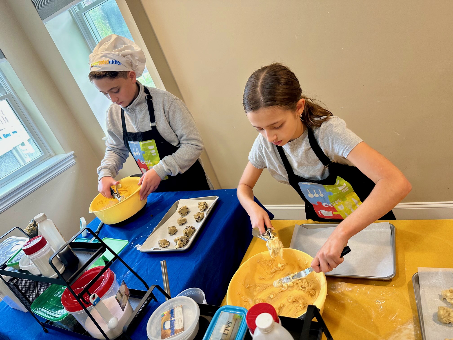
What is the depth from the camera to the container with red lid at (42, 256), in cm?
89.9
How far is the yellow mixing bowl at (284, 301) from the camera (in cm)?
108.5
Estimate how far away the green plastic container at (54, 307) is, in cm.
108.5
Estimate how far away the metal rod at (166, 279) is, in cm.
93.5
